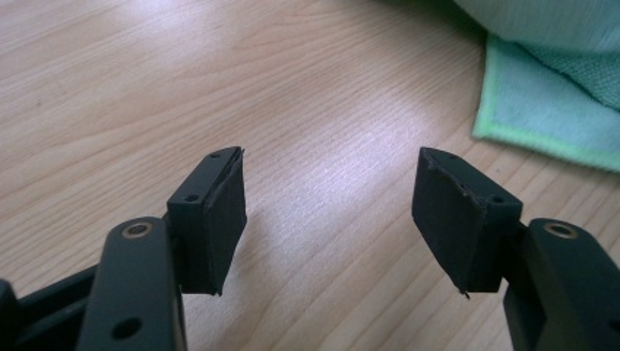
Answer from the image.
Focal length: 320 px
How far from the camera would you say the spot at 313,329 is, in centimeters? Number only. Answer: 10.9
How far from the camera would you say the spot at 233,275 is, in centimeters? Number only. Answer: 11.6
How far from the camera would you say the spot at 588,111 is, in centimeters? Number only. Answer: 15.1
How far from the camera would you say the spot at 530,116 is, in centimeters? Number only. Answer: 14.8
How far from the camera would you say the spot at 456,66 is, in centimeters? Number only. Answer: 16.2
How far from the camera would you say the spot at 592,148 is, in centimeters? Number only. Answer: 14.1
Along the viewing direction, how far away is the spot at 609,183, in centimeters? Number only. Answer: 13.7
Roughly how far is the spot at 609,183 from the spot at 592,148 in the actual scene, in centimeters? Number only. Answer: 1.7
